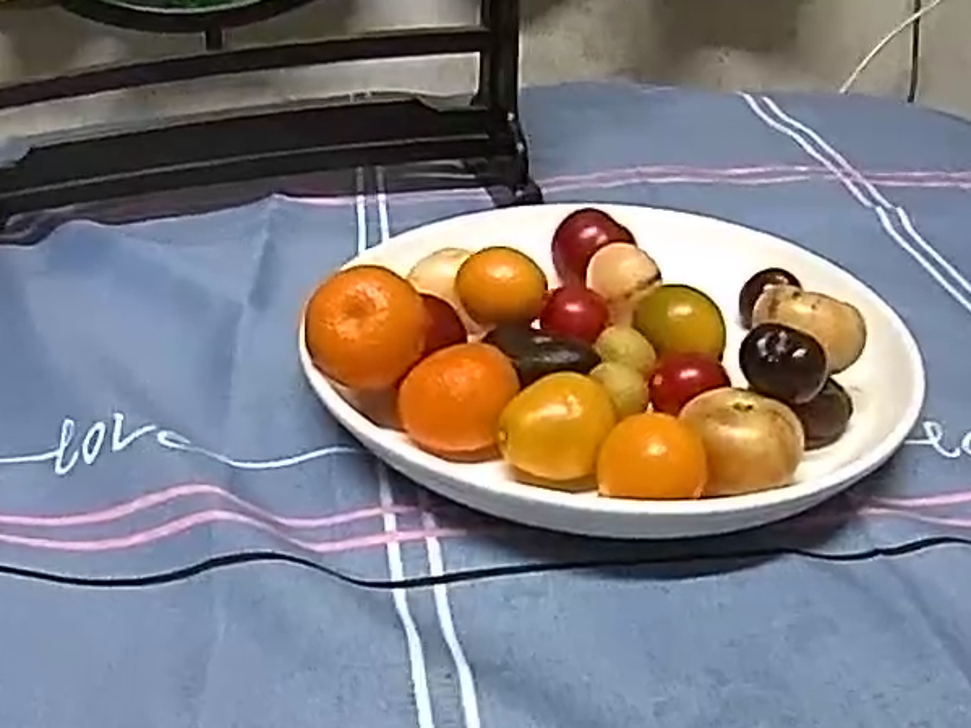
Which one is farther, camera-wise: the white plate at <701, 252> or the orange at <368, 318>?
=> The white plate is farther.
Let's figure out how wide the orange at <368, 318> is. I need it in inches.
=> My estimate is 1.8 inches.
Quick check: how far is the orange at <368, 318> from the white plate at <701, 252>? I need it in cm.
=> Close to 20.3 centimetres.
